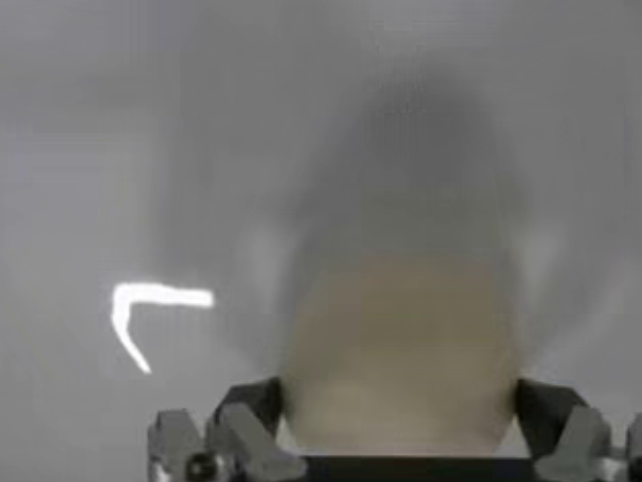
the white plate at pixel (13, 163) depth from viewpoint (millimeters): 223
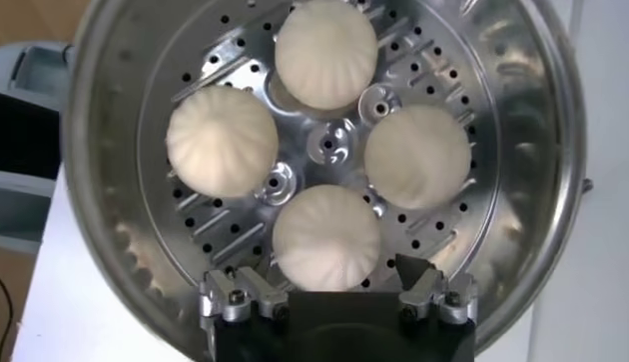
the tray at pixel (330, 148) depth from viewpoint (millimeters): 258
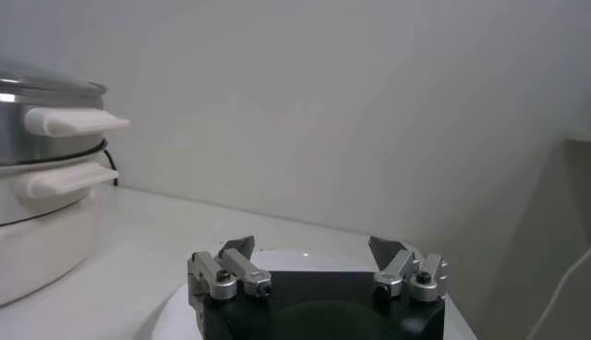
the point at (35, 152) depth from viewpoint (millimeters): 282
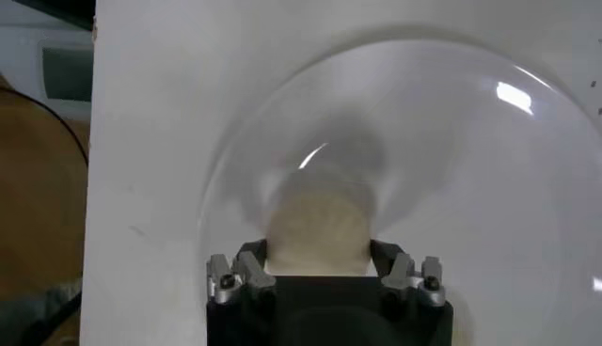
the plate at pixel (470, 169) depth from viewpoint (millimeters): 240
